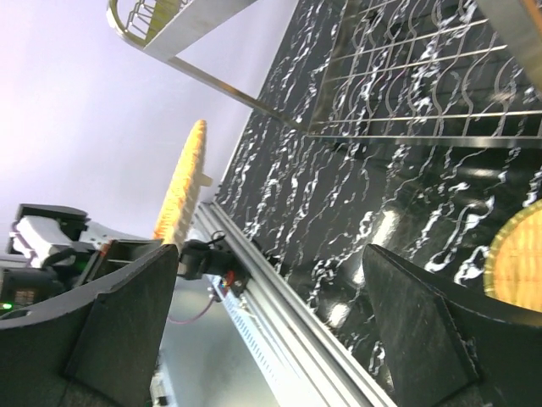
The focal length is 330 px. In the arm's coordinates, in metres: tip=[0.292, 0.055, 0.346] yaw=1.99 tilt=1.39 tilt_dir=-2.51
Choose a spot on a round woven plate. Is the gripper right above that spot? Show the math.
Round woven plate: pixel (512, 273)
Going straight down, the gripper lands at: (517, 307)
Offset right in the image ~ 0.009 m
Offset up in the image ~ 0.033 m
Image right, in the arm's axes = (cos(yaw), sin(yaw)) = (cos(1.99), sin(1.99)) = (-0.407, 0.913)
Image up, in the arm's axes = (-sin(yaw), cos(yaw)) = (-0.913, -0.407)
Move = offset right * image right + offset up * image up = 0.009 * (-0.407, 0.913) + 0.033 * (-0.913, -0.407) = (-0.034, -0.005) m
Goal = tip + move = (0.292, 0.055) + (-0.034, -0.005) = (0.258, 0.050) m
Distance to move = sqrt((-0.034)**2 + (-0.005)**2) = 0.034 m
Lined up (within 0.02 m)? 0.034 >= 0.02, so no
